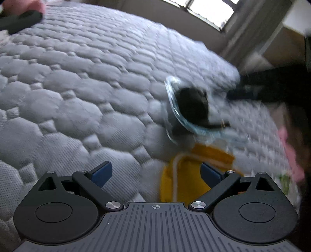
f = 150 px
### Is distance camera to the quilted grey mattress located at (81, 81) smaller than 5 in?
No

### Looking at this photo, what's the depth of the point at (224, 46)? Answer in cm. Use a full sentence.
Looking through the camera, the point at (224, 46) is about 178.9 cm away.

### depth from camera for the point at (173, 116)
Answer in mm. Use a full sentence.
The depth of the point at (173, 116) is 245 mm.

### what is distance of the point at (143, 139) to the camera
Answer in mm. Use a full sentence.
The distance from the camera to the point at (143, 139) is 219 mm.

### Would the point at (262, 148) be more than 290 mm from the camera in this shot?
Yes

